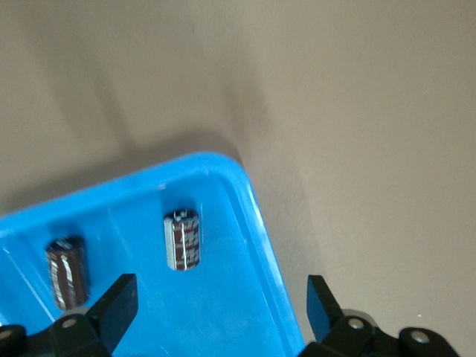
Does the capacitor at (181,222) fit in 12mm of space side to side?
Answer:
no
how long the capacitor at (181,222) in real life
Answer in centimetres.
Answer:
around 5.3cm
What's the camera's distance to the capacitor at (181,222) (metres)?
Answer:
around 0.242m
